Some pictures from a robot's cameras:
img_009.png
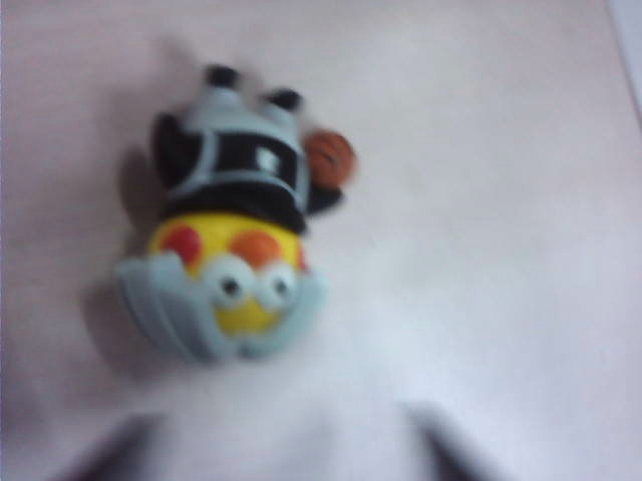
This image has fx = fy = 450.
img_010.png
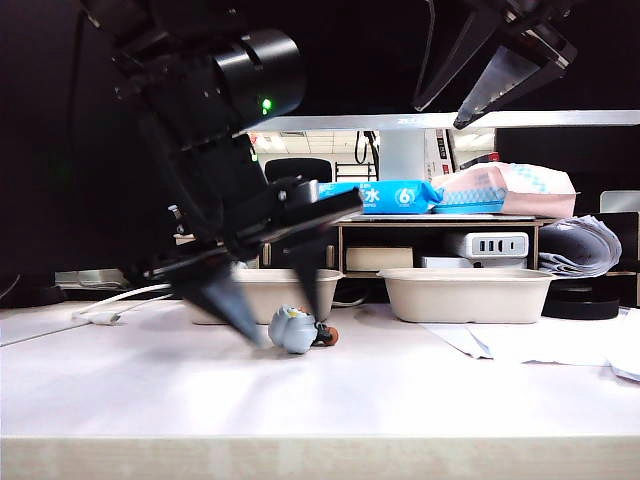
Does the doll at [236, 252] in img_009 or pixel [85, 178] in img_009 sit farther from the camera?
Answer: pixel [85, 178] in img_009
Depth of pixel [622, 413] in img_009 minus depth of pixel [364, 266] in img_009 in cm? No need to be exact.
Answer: 3
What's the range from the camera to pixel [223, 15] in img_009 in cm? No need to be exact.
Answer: 11
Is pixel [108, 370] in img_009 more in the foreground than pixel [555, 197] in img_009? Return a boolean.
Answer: true
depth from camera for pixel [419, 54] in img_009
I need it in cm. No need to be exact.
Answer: 13
